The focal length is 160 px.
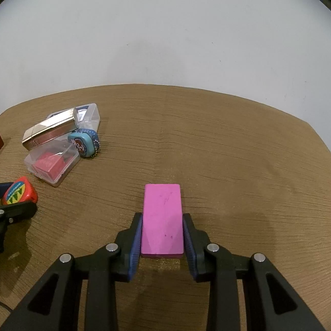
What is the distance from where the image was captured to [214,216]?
13.9cm

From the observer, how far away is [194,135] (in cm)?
22.0

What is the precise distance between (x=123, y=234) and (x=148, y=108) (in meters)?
0.235

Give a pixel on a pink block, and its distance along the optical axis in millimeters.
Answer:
(161, 211), 114 millimeters

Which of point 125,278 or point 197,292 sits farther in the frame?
point 197,292

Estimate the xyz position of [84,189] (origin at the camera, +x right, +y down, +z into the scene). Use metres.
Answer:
(-0.088, 0.025, 0.153)

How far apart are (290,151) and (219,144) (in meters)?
0.144

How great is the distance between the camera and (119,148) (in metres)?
0.198

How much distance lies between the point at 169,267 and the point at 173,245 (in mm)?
29

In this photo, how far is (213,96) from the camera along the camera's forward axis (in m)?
0.328

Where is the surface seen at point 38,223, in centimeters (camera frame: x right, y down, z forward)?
(-13.7, 6.1, 11.9)

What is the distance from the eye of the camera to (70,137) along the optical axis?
161mm

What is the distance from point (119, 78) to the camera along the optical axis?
14.20 inches

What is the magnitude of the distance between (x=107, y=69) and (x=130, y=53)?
7.8 cm

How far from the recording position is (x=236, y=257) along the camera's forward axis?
0.068m

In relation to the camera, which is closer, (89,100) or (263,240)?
(263,240)

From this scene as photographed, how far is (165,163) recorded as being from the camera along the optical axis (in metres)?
0.182

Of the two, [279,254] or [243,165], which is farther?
[243,165]
